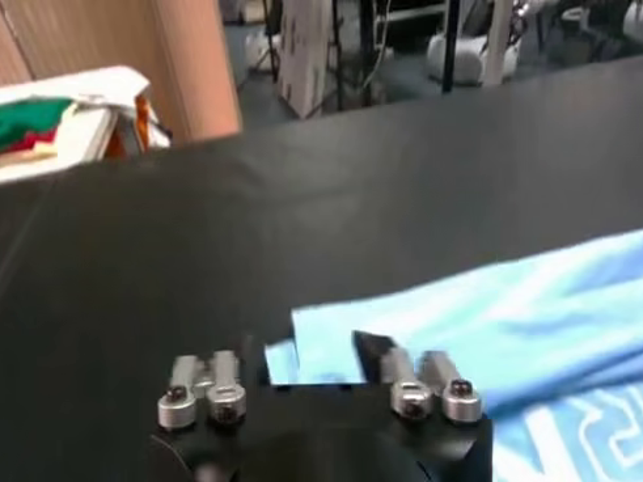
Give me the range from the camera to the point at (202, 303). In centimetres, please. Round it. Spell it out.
Thirty-three centimetres
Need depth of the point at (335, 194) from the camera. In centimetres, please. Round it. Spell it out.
Forty-four centimetres
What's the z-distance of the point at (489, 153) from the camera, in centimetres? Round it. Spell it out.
Forty-eight centimetres
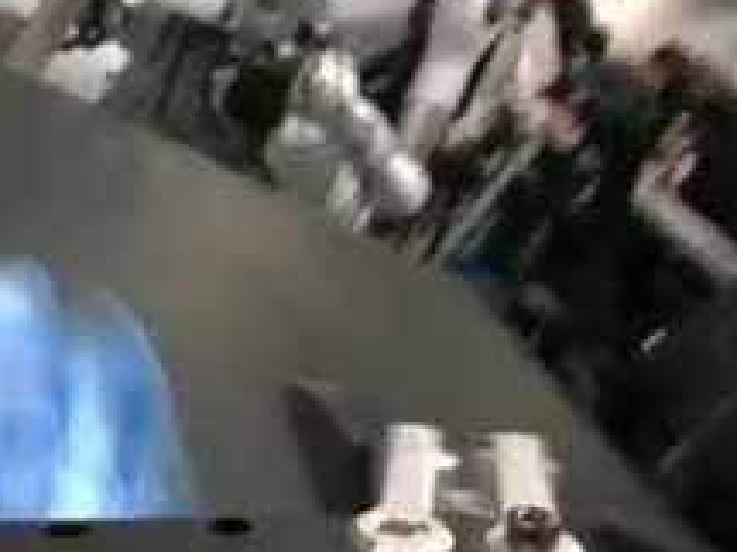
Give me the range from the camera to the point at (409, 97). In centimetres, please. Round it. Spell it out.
Two hundred four centimetres
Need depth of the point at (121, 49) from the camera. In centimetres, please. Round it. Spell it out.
Three hundred ten centimetres
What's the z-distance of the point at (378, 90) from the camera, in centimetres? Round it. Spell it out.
Two hundred twelve centimetres
